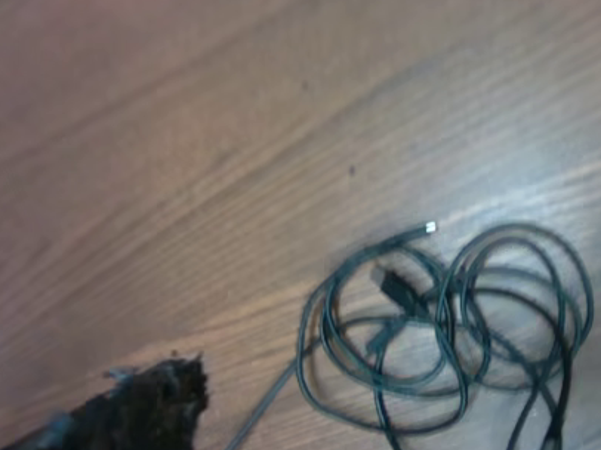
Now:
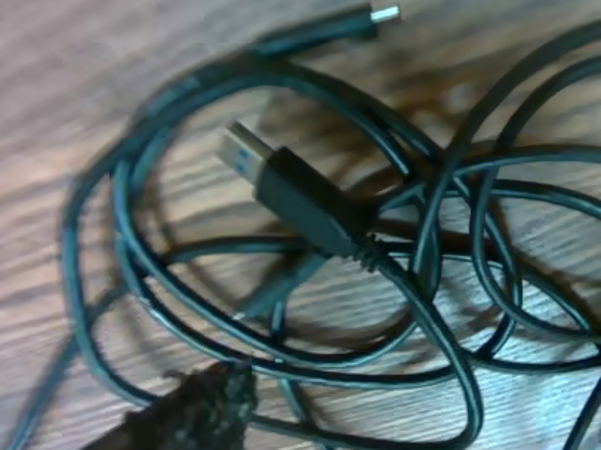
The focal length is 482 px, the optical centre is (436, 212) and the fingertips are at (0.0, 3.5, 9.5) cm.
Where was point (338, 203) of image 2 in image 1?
[408, 290]
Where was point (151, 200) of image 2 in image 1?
[336, 304]
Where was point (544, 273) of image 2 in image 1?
[501, 339]
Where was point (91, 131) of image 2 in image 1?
[319, 276]
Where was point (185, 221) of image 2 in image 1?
[346, 315]
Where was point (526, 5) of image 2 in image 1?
[481, 224]
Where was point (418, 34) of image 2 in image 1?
[443, 237]
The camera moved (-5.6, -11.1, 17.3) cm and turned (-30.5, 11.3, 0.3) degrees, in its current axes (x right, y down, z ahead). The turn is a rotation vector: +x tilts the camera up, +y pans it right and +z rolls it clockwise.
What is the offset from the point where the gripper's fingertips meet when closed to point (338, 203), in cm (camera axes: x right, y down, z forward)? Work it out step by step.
In image 1: (408, 290)
Lens distortion: small
Corrected for the turn = (408, 290) rotated by (30.5, -11.3, -0.3) degrees = (303, 22)
Disparity in y = 22 - 203 = -181 px
Pixels from centre = 22 - 212 = -190 px
Depth = (focal length × move down - pixels from centre × move ahead) / disparity = (482 × (-11.1) - (-190) × 17.3) / (-181) = (-5350.2 - (-3287)) / (-181) = -2063.2 / (-181) = 11.4 cm
Right of the camera = (x - centre x) × depth / focal length = (338 - 436) × 11.4 / 482 = -2.3 cm
Down from the camera = (y - centre y) × depth / focal length = (203 - 212) × 11.4 / 482 = -0.2 cm
From the fingertips = (right, down, depth) - fingertips = (-2.3, -0.2, 11.4) - (0.0, 3.5, 9.5) = (-2.3, -3.7, 1.9) cm
If I closed now, would that point be between the fingertips? no
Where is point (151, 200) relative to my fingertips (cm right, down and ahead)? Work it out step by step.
In image 1: (336, 304)
Lens distortion: small
Corrected for the turn = (336, 304) rotated by (30.5, -11.3, -0.3) degrees = (222, 37)
Disparity in y = 37 - 200 = -163 px
Pixels from centre = 37 - 212 = -175 px
Depth = (focal length × move down - pixels from centre × move ahead) / disparity = (482 × (-11.1) - (-175) × 17.3) / (-163) = (-5350.2 - (-3027.5)) / (-163) = -2322.7 / (-163) = 14.2 cm
Right of the camera = (x - centre x) × depth / focal length = (151 - 436) × 14.2 / 482 = -8.4 cm
Down from the camera = (y - centre y) × depth / focal length = (200 - 212) × 14.2 / 482 = -0.4 cm
From the fingertips = (right, down, depth) - fingertips = (-8.4, -0.4, 14.2) - (0.0, 3.5, 9.5) = (-8.4, -3.9, 4.7) cm
If I closed now, would that point be between the fingertips? no
